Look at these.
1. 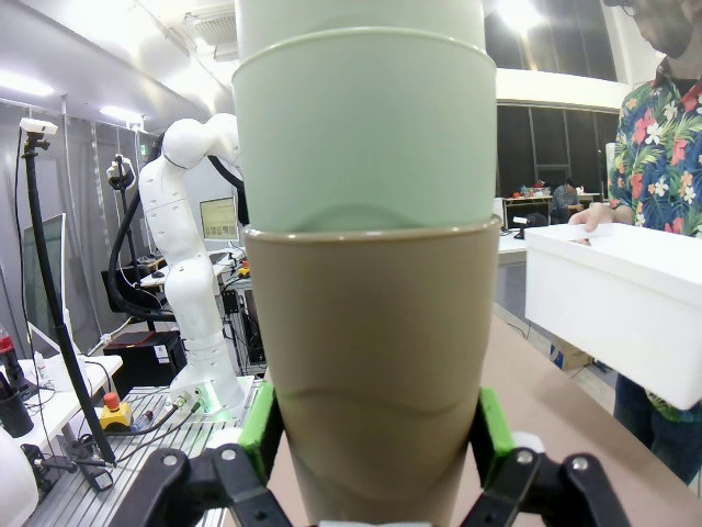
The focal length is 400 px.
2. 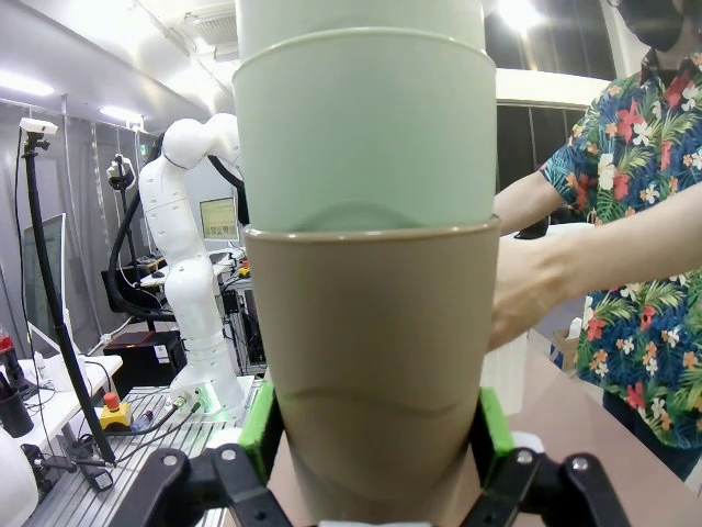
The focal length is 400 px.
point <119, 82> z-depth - 3.0 metres
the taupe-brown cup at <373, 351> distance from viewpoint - 0.1 metres
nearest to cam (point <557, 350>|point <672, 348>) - point <672, 348>
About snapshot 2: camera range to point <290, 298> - 0.1 metres
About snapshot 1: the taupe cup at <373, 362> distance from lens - 0.1 metres
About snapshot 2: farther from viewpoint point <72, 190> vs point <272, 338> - point <72, 190>
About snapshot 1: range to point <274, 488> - 0.5 metres
